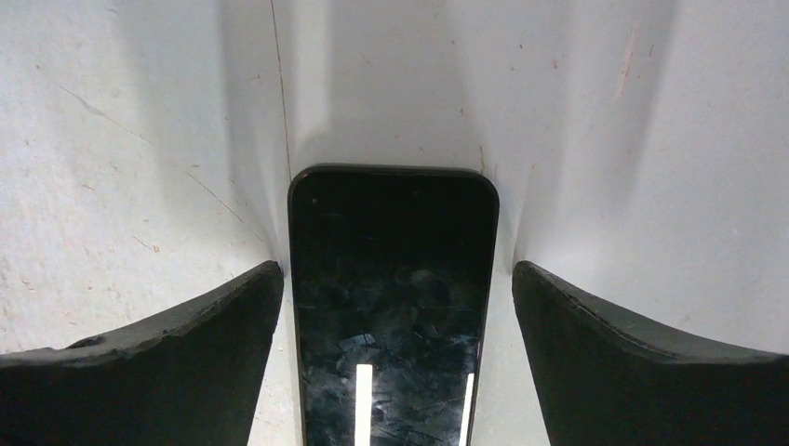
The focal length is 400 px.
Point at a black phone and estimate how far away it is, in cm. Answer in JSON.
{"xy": [393, 225], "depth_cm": 13.9}
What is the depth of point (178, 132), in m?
0.14
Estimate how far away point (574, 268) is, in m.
0.15
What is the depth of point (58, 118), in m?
0.14
